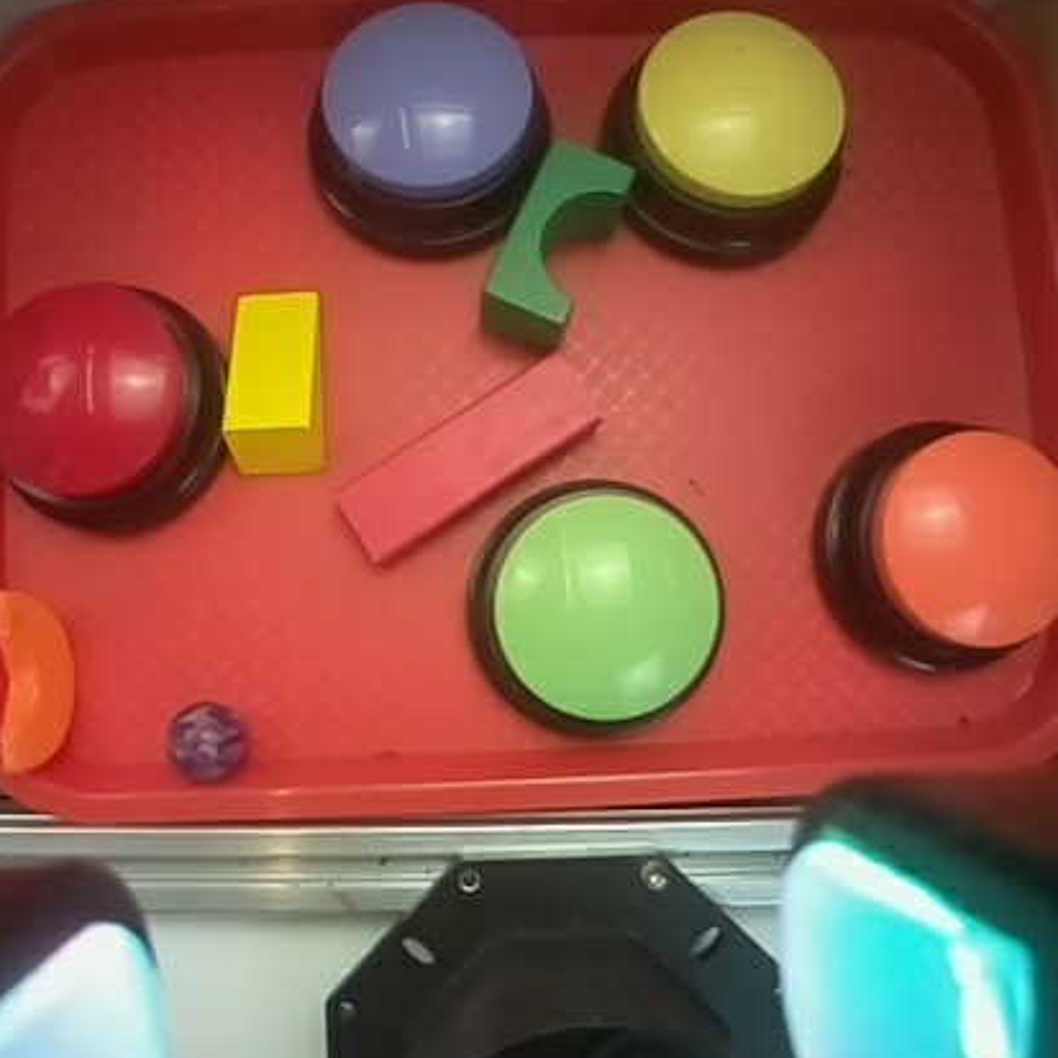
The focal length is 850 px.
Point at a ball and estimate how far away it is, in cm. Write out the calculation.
Position in the image: (211, 741)
Edge pixels: (167, 744), (247, 744)
Span in pixels = 247 - 167 = 80 px
True span: about 2.6 cm
Distance from the camera = focal length * true span / span in pixels = 850 * 2.6 / 80 = 27.6 cm
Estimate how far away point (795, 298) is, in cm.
31.1
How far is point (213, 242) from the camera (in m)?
0.309
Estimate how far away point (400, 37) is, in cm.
28.1
